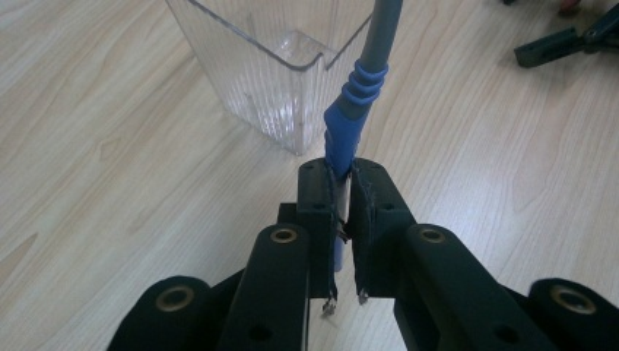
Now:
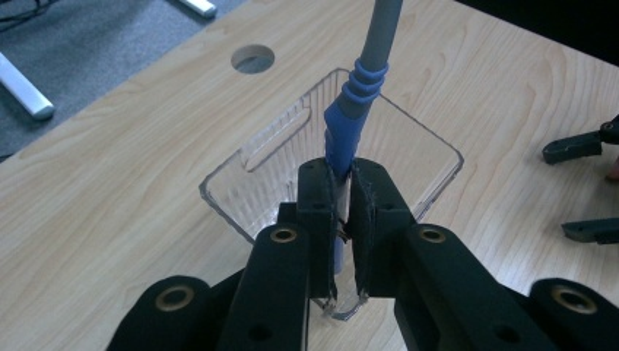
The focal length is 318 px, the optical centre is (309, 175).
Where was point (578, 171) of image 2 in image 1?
[533, 9]
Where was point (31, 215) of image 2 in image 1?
out of view
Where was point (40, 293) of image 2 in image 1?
[14, 159]
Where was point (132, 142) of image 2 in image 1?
[81, 17]
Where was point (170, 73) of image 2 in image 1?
out of view
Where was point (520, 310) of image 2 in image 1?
on the gripper
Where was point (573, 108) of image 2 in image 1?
out of view
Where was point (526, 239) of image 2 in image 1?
[482, 70]
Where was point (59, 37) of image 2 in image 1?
out of view
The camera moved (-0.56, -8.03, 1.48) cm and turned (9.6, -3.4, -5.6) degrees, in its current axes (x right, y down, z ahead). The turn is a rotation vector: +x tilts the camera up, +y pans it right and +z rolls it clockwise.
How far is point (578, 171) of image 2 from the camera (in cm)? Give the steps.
Same point in image 1: (533, 9)
Lens distortion: small
Without the rotation = (533, 9) rotated by (-9.6, 3.4, 5.6) degrees = (559, 89)
Shift in y = 89 − 171 = -82 px
Pixels from centre = 89 − 175 = -86 px
Depth = (focal length × move down − pixels from centre × move ahead) ÷ shift = (318 × (-8.03) − (-86) × 1.48) ÷ (-82) = (-2553.54 − (-127.28)) ÷ (-82) = -2426.26 ÷ (-82) = 29.6 cm
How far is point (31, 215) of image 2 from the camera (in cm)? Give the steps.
Same point in image 1: out of view, so can't triangulate
Depth by eye ≈ 26.7 cm
